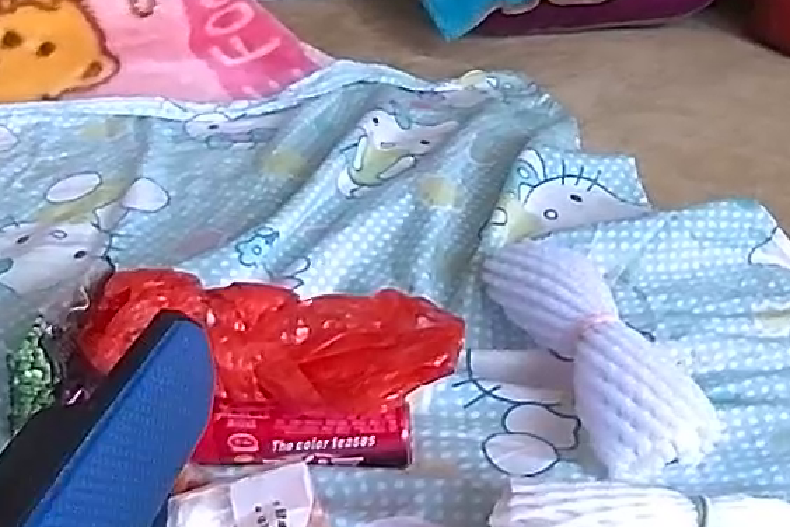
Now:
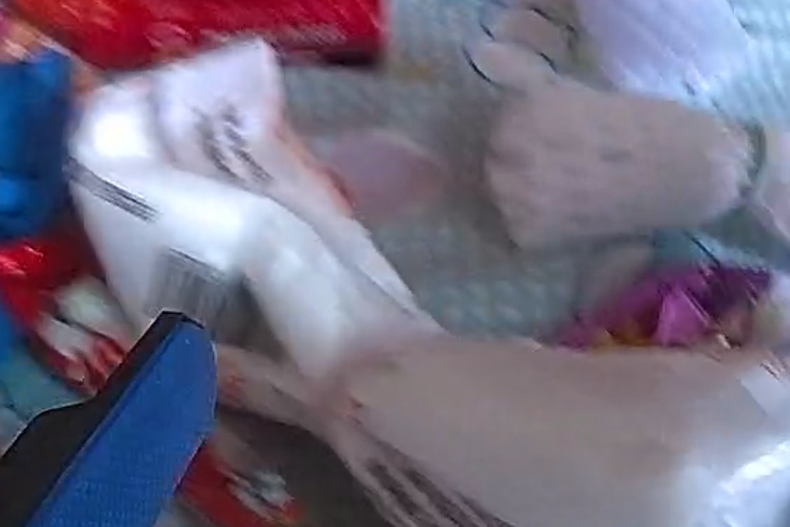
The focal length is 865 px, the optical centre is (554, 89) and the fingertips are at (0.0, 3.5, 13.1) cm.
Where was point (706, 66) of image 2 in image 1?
[681, 444]
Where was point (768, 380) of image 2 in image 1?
out of view
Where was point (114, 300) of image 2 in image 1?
out of view
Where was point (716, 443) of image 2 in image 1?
out of view
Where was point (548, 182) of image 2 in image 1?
out of view
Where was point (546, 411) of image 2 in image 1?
out of view
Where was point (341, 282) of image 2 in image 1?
out of view
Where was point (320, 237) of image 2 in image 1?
out of view
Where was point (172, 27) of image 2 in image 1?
[247, 436]
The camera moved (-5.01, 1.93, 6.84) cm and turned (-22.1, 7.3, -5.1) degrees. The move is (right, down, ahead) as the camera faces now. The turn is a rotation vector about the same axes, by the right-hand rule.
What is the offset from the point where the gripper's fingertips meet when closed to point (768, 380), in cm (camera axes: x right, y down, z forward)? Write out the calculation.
In image 1: out of view, so can't triangulate
Depth ≈ 12.5 cm
Right of the camera ≈ 3.3 cm
Down from the camera ≈ 4.5 cm
From the fingertips = (right, down, depth) − fingertips = (3.3, 4.5, 12.5) − (0.0, 3.5, 13.1) = (3.3, 1.0, -0.6) cm
Between the fingers? maybe
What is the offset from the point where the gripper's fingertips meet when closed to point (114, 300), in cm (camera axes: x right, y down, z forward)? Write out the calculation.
In image 1: out of view, so can't triangulate
Depth ≈ 16.8 cm
Right of the camera ≈ -9.7 cm
Down from the camera ≈ 4.6 cm
From the fingertips = (right, down, depth) − fingertips = (-9.7, 4.6, 16.8) − (0.0, 3.5, 13.1) = (-9.7, 1.1, 3.7) cm
Between the fingers? no
